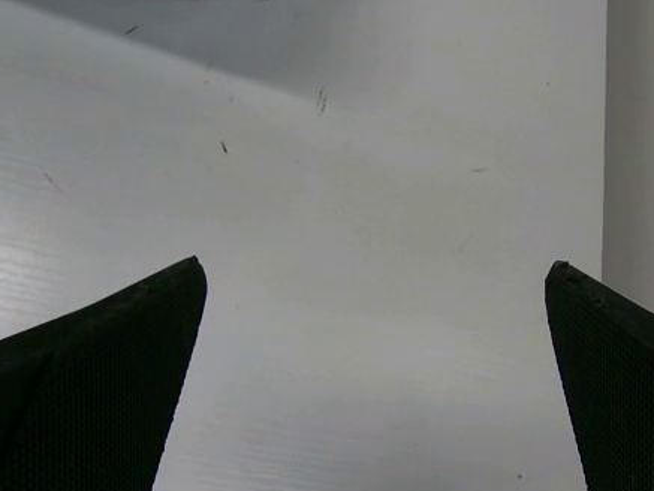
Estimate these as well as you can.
What's the z-distance of the spot at [579, 228] from the camera?
=> around 414 millimetres
the depth at the spot at [496, 190]?
=> around 396 millimetres
what is distance of the spot at [135, 325] to the camera
=> around 118 millimetres
Is the spot at [335, 0] in excess of 700 millimetres from the lens?
=> no
How far is the spot at [105, 29] from me, looking through this camera?
=> around 332 millimetres
Report the depth value at the spot at [436, 261].
=> around 375 millimetres
Is the spot at [454, 252] less than 500 millimetres away from where the picture was taken?
=> yes
How far is the spot at [105, 29] away from the spot at [579, 228]?
=> around 337 millimetres
